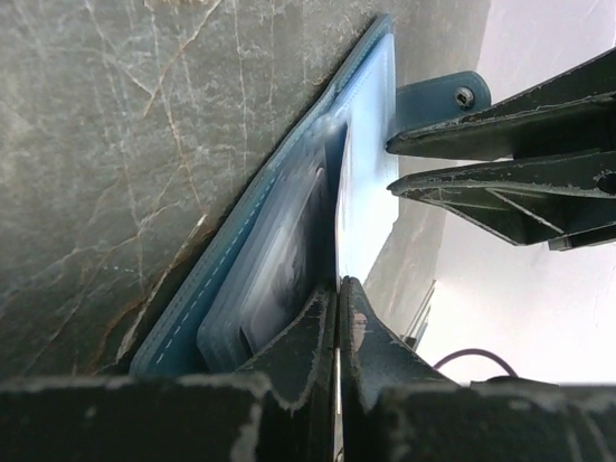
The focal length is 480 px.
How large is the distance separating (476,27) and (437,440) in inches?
21.91

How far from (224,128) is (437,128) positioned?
4.62 inches

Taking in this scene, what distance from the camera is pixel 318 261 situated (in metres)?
0.144

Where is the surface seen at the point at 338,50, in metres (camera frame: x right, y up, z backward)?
(0.010, 0.057, -0.152)

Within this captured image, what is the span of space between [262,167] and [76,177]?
0.185ft

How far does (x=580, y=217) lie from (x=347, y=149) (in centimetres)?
11.7

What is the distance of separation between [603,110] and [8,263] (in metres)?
0.200

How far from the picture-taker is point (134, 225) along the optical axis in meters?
0.085

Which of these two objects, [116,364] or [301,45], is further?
[301,45]

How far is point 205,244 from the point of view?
4.19 inches

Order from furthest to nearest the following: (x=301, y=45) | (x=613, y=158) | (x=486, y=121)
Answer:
1. (x=486, y=121)
2. (x=613, y=158)
3. (x=301, y=45)

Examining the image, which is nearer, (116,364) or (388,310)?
(116,364)

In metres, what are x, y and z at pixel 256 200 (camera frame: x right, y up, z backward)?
(-0.012, 0.007, -0.115)

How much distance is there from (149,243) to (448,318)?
0.700 metres

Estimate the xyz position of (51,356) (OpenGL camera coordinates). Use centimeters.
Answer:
(-3.8, -1.9, -7.5)

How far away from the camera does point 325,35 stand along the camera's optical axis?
0.463 feet

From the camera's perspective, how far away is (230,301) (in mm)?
101

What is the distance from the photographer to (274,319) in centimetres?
11.8

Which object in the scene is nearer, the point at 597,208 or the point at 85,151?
the point at 85,151

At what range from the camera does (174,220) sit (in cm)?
9.5

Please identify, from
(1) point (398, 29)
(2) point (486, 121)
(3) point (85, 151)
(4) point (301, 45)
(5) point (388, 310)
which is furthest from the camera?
(5) point (388, 310)

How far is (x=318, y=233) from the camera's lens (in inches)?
5.59

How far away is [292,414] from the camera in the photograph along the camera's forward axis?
0.139 ft
